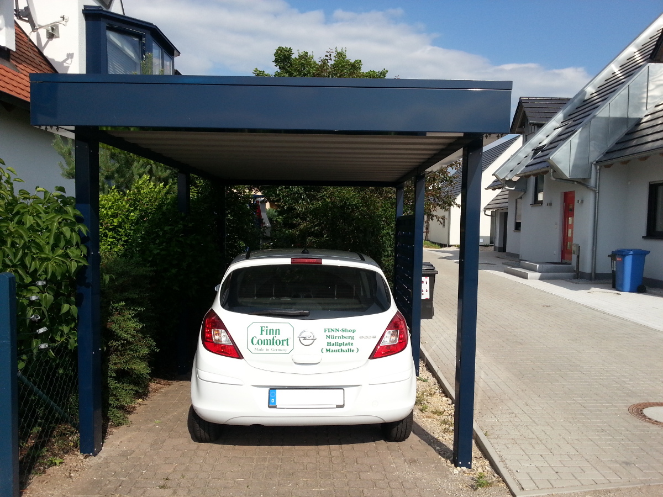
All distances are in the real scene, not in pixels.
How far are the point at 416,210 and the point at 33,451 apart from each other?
444 cm

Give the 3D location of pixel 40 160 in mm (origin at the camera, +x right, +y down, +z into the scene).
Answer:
(-6340, -1909, 12070)

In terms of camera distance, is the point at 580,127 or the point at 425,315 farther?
the point at 580,127

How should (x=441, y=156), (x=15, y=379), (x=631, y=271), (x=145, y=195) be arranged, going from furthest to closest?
(x=631, y=271) → (x=145, y=195) → (x=441, y=156) → (x=15, y=379)

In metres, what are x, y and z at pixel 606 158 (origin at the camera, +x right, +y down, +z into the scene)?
(7.20, -2.37, 14.52)

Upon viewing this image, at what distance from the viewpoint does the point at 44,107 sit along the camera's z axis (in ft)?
12.5

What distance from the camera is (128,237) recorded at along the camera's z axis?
21.4ft

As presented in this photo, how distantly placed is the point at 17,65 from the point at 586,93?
54.3 feet

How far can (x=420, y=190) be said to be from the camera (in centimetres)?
670

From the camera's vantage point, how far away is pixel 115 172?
959 centimetres

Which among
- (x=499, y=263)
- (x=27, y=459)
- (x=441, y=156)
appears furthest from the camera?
(x=499, y=263)

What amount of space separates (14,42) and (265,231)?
233 inches

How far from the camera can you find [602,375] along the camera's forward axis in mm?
6629

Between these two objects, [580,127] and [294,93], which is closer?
[294,93]

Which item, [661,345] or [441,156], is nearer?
[441,156]

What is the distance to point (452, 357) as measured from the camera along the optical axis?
24.4 feet

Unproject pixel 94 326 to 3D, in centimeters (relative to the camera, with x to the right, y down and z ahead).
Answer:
(-180, 59, 421)

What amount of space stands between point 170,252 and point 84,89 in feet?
8.60

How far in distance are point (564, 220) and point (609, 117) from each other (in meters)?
4.27

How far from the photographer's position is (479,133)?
390 cm

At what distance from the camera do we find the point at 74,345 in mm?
4148

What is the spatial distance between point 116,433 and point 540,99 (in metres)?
22.9

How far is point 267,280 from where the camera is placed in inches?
177
